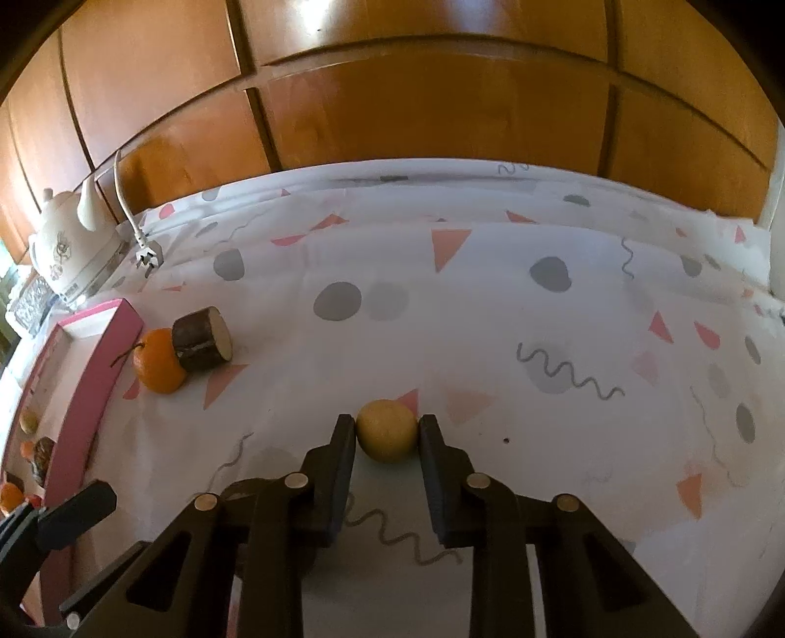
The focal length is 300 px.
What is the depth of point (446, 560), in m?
0.093
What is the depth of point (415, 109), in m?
0.237
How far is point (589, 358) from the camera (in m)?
0.139
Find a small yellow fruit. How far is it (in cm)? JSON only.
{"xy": [386, 437], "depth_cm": 11.0}
